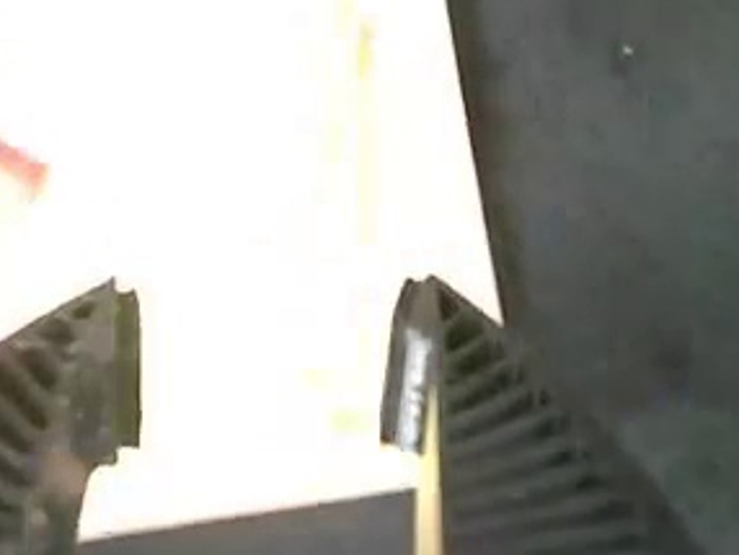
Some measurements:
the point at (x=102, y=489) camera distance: 0.204 metres
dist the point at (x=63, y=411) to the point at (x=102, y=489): 0.103 metres
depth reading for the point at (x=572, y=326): 0.192 metres
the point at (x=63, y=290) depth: 0.184 metres
